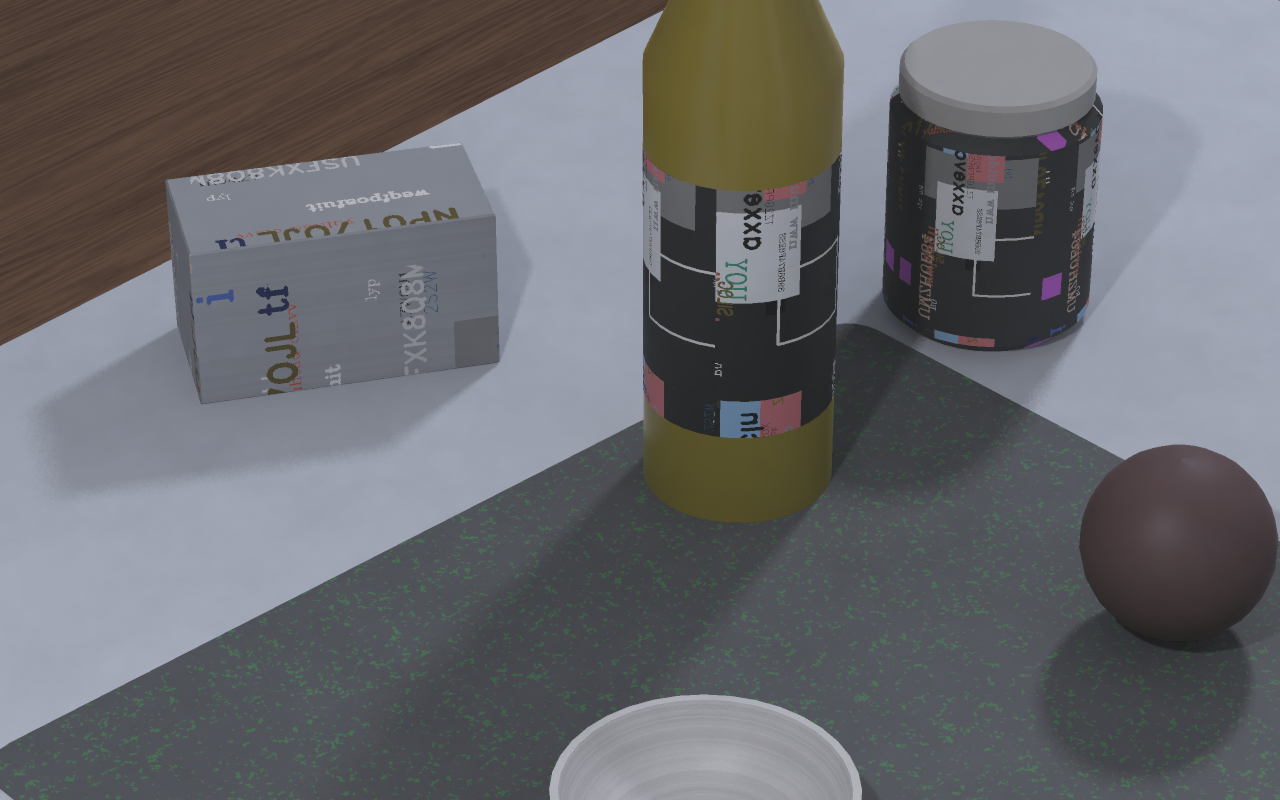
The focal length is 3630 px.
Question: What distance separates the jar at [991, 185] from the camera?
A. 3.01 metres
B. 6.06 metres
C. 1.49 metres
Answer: C. 1.49 metres

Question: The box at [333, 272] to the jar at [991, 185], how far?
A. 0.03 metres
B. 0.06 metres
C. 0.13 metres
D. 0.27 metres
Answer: D. 0.27 metres

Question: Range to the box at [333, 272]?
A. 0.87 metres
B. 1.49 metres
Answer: B. 1.49 metres

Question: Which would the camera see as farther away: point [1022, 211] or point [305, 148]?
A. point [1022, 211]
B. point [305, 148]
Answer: B. point [305, 148]

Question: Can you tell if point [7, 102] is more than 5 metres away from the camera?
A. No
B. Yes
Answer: A. No

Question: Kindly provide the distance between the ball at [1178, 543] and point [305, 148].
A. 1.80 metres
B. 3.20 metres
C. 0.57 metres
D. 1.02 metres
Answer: A. 1.80 metres

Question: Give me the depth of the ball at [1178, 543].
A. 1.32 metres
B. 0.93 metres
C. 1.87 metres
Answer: A. 1.32 metres

